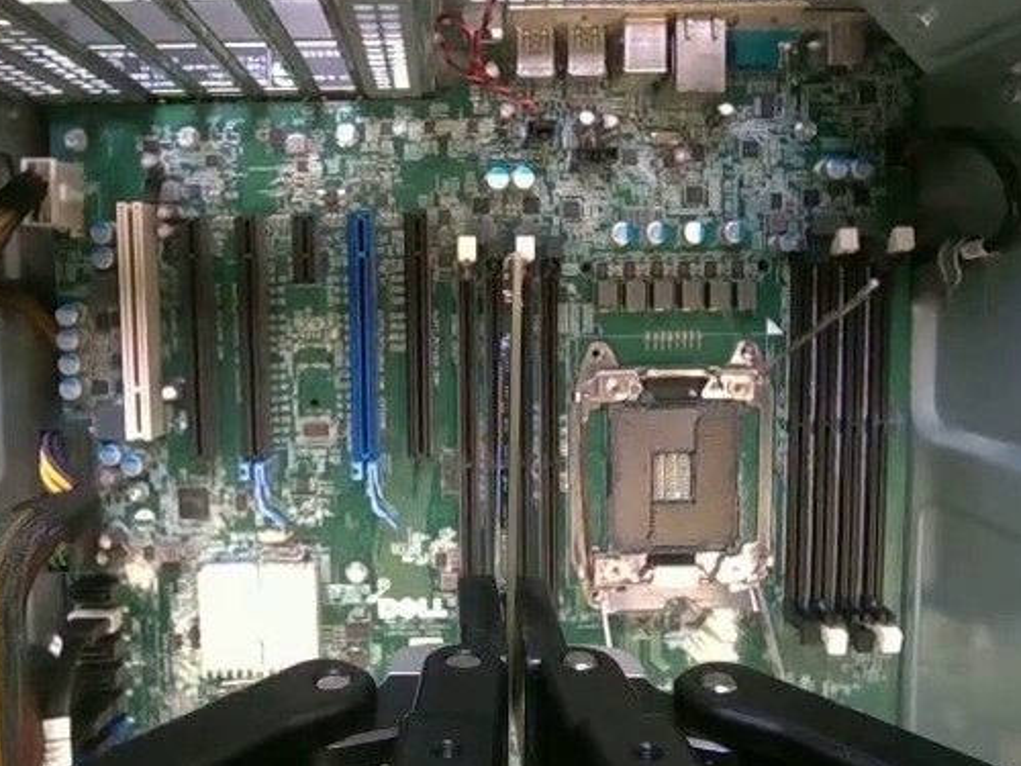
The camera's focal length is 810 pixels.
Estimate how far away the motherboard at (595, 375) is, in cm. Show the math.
Actual size: about 31.7 cm
Opposite edges: (60, 382), (905, 372)
Size in pixels = sqrt((905 - 60)^2 + (382 - 372)^2) = 845 px
Distance = focal length * actual size / size in pixels = 810 * 31.7 / 845 = 30.4 cm
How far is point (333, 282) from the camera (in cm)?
30.1
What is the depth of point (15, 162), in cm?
28.6
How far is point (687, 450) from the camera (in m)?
0.303
